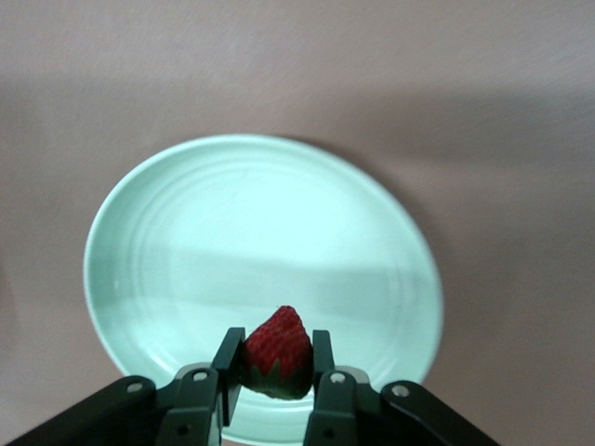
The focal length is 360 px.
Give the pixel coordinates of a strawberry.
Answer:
[277,360]

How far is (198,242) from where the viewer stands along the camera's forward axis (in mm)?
211

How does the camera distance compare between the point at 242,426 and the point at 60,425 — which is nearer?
the point at 60,425

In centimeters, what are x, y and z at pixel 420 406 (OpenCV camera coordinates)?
(3.4, 5.1, 10.2)

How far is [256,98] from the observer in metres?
0.181

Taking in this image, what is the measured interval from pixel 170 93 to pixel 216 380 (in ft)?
0.472

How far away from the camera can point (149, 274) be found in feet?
0.722

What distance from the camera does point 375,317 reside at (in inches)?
8.32

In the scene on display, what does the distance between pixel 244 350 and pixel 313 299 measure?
8.0 cm

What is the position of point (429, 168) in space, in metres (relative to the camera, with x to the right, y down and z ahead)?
(0.065, -0.030, 0.182)

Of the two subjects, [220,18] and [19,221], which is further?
[19,221]

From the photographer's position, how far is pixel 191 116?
0.620 ft

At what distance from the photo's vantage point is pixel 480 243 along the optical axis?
19.3 centimetres

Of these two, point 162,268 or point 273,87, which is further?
point 162,268

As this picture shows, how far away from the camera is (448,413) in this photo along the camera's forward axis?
10.0cm

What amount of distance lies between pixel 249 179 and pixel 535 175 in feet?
0.472

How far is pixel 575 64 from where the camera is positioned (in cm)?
15.8

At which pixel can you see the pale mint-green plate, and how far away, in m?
(186,241), 0.212 m

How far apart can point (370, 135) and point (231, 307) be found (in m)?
0.132
